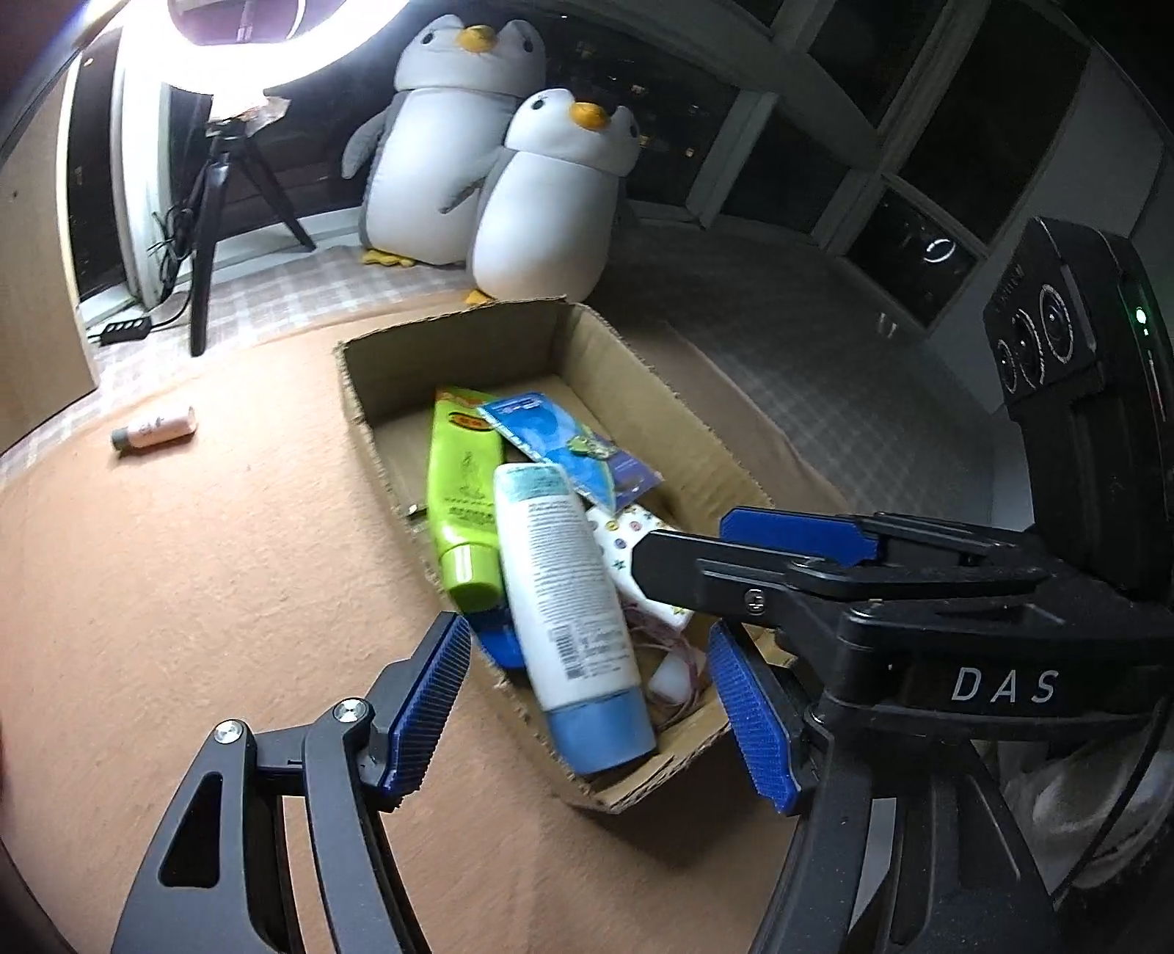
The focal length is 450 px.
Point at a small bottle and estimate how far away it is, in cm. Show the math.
Location: (569, 617)
Opposite edges: (516, 628), (617, 598)
Apparent size = sqrt((617 - 516)**2 + (628 - 598)**2) = 105 px
Actual size ~ 4.6 cm
Distance = focal length * actual size / apparent size = 450 * 4.6 / 105 = 19.7 cm
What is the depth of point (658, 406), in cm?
27.8
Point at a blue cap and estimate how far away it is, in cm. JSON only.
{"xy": [601, 733], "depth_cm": 16.1}
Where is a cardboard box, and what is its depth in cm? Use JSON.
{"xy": [503, 349], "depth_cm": 29.4}
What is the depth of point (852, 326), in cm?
74.4
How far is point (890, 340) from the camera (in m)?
0.824
